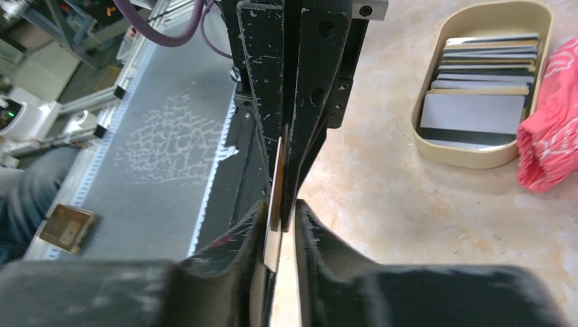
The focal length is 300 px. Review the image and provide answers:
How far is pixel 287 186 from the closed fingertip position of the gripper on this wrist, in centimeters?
1.7

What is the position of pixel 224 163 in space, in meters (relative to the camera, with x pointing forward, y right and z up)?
(0.461, -0.101, 0.004)

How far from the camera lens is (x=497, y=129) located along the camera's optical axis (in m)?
0.275

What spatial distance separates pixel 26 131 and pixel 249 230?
1.028 meters

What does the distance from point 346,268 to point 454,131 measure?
28.0cm

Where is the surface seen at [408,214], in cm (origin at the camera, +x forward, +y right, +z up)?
(30.5, 12.4, -5.0)

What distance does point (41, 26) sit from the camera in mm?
2989

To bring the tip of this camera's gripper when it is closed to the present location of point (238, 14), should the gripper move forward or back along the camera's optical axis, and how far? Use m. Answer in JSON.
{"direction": "back", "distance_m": 0.020}

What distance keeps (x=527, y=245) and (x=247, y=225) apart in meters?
0.263

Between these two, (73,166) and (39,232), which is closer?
(39,232)

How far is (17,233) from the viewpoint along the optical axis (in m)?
0.711

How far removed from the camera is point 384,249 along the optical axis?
300 millimetres

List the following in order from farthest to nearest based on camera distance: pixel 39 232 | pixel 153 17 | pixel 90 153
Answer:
pixel 153 17 → pixel 90 153 → pixel 39 232

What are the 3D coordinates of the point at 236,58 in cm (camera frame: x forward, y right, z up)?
(16.6, -3.0, 6.1)

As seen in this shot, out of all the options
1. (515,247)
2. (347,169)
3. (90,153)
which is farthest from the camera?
(90,153)

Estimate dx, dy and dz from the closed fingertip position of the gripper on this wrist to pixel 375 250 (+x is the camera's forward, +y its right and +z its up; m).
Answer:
(0.154, 0.093, -0.067)

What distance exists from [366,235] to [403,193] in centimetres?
6.0

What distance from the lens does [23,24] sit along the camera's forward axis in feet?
10.773

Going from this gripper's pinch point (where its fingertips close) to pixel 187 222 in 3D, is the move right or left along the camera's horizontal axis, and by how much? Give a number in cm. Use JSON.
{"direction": "left", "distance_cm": 14.8}

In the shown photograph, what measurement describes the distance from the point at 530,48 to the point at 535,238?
0.187 meters

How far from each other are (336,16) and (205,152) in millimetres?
407

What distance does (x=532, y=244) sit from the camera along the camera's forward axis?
246mm

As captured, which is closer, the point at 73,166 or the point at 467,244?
the point at 467,244

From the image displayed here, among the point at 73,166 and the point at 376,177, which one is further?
the point at 73,166

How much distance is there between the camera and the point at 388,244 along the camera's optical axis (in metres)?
0.300

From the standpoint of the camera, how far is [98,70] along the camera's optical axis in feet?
10.492

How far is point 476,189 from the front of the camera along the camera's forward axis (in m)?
0.284
